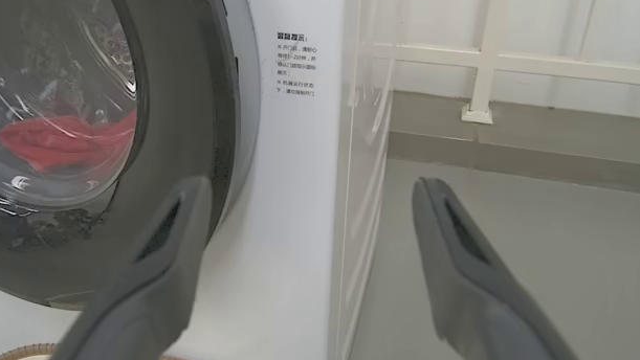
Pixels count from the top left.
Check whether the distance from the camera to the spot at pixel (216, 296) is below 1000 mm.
Yes
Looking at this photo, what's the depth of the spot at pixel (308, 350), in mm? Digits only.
491
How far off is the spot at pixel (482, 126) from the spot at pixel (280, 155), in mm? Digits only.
861
